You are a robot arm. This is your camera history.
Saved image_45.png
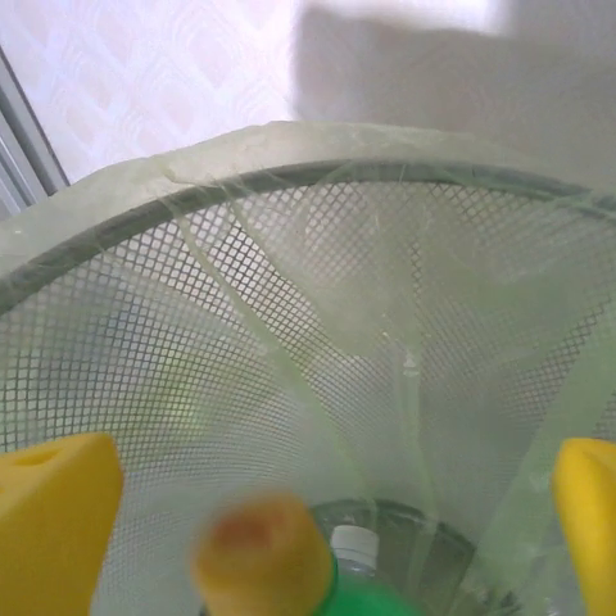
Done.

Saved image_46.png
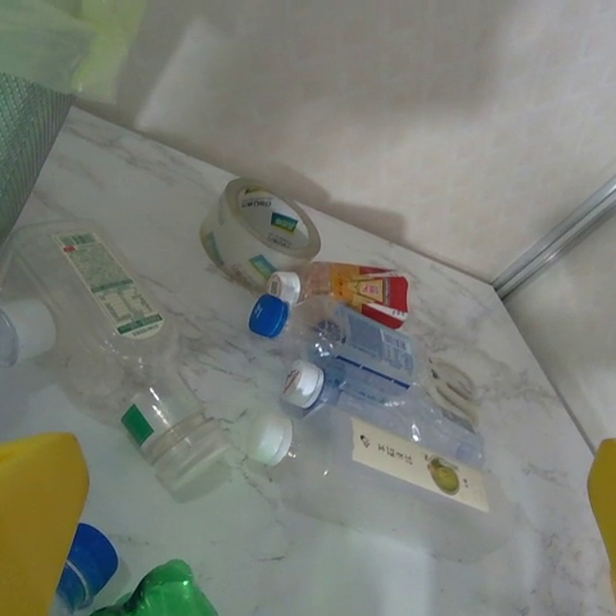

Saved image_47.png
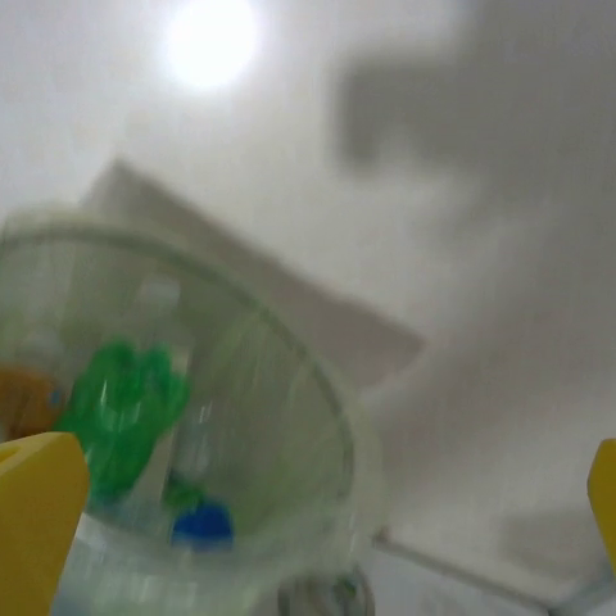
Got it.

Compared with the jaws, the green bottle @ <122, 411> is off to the left.
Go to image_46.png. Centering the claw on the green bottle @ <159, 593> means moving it 70 millimeters to the left and 125 millimeters down.
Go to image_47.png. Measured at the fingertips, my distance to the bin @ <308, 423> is 299 millimeters.
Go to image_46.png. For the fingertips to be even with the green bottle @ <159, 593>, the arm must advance 46 millimeters.
